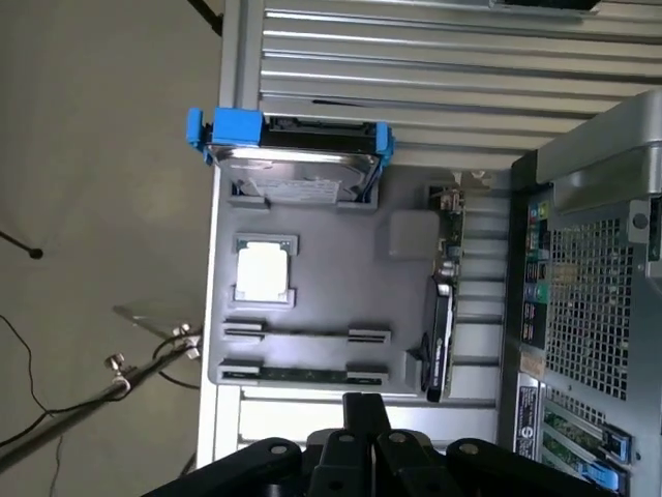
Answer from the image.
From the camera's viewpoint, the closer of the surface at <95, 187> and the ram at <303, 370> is the ram at <303, 370>.
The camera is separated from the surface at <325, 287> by 37.1 cm.
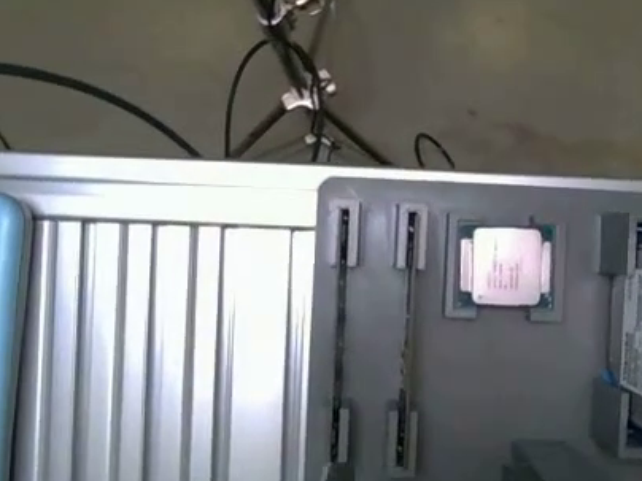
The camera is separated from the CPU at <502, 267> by 33.3 cm.
